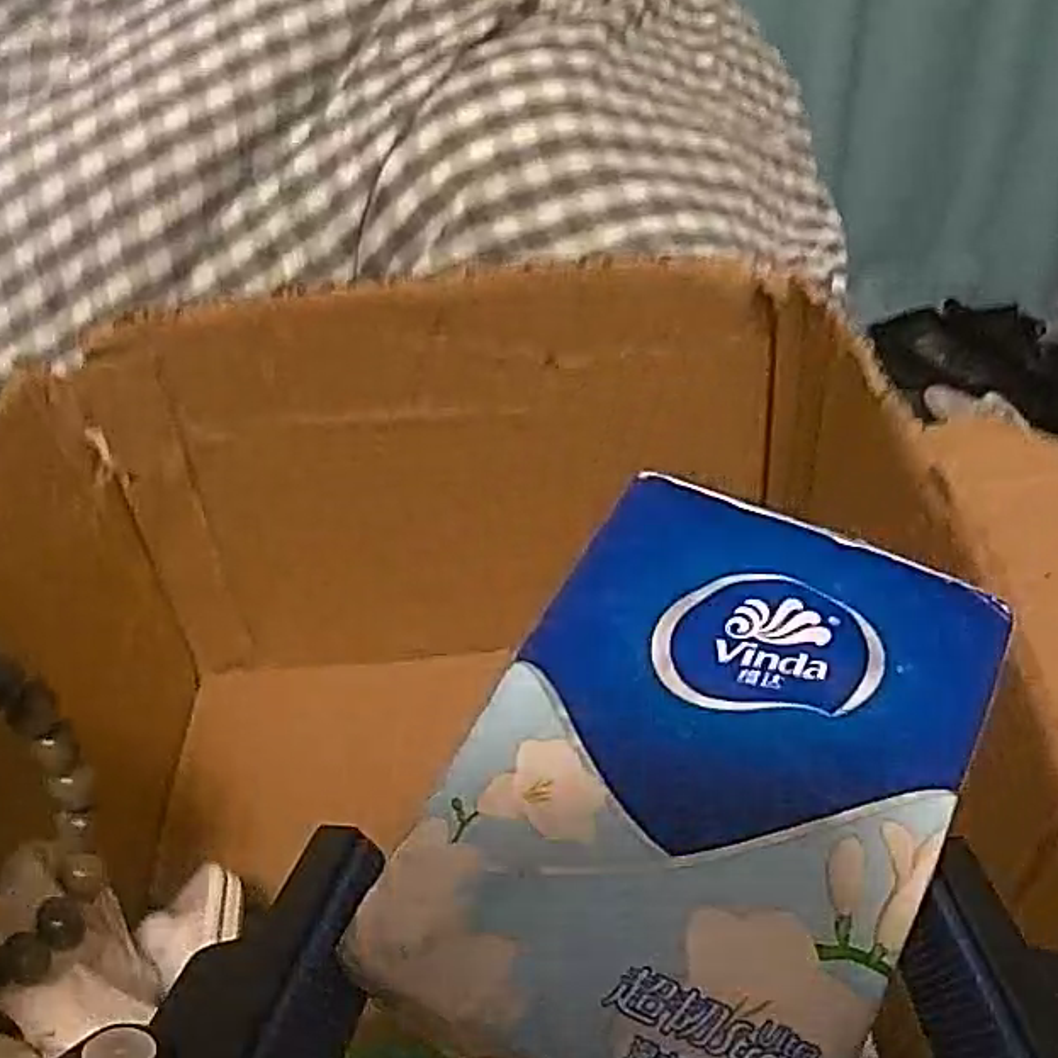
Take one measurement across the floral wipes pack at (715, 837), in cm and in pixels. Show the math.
Actual span ≈ 5.0 cm
Edge pixels: (468, 738), (912, 916)
Span in the image = √((912 − 468)² + (916 − 738)²) = 478 px
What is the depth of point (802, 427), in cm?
30.2
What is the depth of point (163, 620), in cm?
34.4
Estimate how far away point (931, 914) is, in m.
0.10
